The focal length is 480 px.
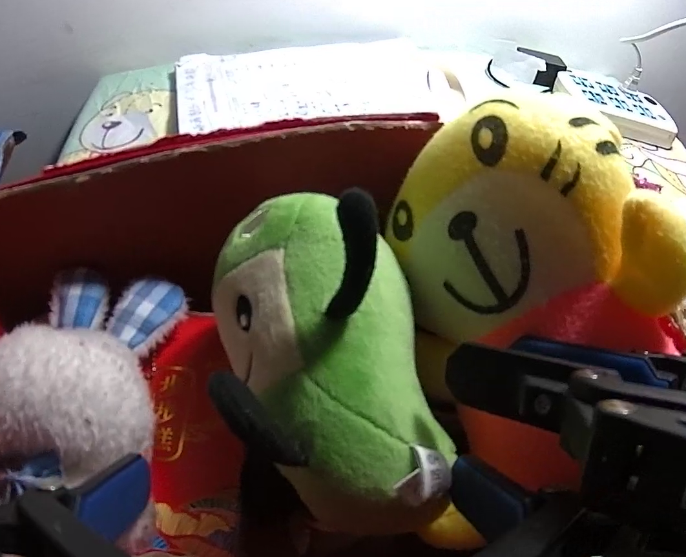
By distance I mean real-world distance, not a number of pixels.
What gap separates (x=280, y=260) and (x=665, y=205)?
132 mm

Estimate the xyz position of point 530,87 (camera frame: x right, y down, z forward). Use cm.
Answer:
(24.5, -25.5, 56.2)

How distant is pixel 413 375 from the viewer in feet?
0.50

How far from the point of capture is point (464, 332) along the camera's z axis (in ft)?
0.58

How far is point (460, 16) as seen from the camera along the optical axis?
0.56 metres

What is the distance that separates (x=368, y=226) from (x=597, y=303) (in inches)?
3.30

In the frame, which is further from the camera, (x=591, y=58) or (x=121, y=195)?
(x=591, y=58)

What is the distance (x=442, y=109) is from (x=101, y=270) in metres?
0.36

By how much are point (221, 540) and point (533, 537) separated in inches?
5.46

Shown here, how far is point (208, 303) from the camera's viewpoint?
24.9cm

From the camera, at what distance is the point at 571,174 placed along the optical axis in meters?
0.15

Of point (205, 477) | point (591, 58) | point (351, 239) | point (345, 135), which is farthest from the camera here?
point (591, 58)

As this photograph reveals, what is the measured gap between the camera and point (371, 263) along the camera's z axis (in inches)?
5.47

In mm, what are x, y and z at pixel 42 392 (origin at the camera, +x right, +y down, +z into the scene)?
(-97, 34, 131)

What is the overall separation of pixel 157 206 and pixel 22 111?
50.9 cm

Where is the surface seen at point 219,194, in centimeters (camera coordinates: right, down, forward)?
(-5.5, -3.9, 21.3)

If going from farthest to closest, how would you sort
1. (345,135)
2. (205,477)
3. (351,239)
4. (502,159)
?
1. (345,135)
2. (205,477)
3. (502,159)
4. (351,239)

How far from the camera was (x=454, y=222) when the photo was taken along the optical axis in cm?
17.5

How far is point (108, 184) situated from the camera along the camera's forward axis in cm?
19.0

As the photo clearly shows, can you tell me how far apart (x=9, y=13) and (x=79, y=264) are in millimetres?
473

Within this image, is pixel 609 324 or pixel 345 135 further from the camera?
pixel 345 135

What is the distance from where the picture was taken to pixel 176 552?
16.0 centimetres
